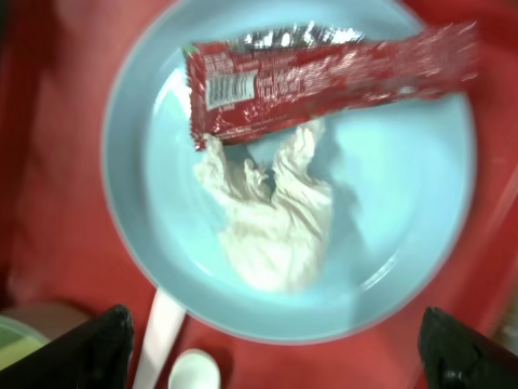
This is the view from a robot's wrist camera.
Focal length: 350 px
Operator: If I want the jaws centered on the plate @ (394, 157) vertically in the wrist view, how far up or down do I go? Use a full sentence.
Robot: In the wrist camera image, the vertical offset of the plate @ (394, 157) from the gripper's pointing line is 0.6 in up.
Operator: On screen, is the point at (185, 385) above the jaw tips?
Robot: No.
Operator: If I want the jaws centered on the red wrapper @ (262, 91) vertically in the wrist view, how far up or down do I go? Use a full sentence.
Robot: In the wrist camera image, the vertical offset of the red wrapper @ (262, 91) from the gripper's pointing line is 1.8 in up.
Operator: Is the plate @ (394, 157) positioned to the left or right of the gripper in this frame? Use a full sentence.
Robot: Horizontally, the plate @ (394, 157) is offset from the gripper to the right.
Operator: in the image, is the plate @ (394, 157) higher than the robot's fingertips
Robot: Yes.
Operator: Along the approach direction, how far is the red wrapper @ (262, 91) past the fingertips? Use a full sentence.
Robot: Along where the gripper points, the separation between its tips and the red wrapper @ (262, 91) is 3.9 in.
